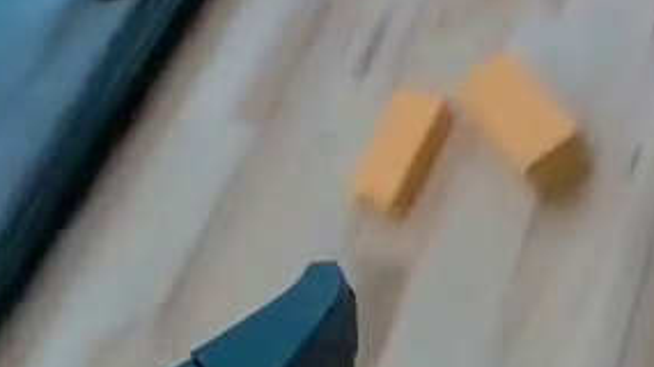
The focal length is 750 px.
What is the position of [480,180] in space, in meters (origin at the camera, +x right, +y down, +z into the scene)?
(0.073, -0.002, 0.345)

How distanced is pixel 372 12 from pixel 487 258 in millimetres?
179

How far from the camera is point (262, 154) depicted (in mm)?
423

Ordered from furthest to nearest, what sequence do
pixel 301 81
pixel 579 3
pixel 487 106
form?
pixel 301 81 → pixel 579 3 → pixel 487 106

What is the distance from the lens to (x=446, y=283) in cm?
32.8

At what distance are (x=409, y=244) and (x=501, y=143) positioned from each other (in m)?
0.067

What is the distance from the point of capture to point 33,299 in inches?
17.90

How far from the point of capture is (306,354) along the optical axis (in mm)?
80

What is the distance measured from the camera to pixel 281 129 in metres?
0.426

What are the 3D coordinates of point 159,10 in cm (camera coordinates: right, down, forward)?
(-10.6, -11.3, 50.7)

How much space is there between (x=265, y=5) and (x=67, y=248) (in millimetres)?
189

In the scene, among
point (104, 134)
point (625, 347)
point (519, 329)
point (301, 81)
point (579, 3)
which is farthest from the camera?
point (104, 134)

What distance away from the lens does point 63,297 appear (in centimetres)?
44.4

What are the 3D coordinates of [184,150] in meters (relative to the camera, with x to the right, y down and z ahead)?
(-0.081, -0.020, 0.456)

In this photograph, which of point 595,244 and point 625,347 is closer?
point 625,347

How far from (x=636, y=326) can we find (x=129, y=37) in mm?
369

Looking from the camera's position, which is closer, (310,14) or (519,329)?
(519,329)

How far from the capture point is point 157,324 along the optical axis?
400mm

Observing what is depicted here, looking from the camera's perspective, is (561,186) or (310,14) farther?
(310,14)

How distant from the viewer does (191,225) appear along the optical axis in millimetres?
422

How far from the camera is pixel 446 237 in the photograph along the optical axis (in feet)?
1.113

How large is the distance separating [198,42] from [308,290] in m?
0.423

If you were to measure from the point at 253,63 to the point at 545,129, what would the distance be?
0.705ft
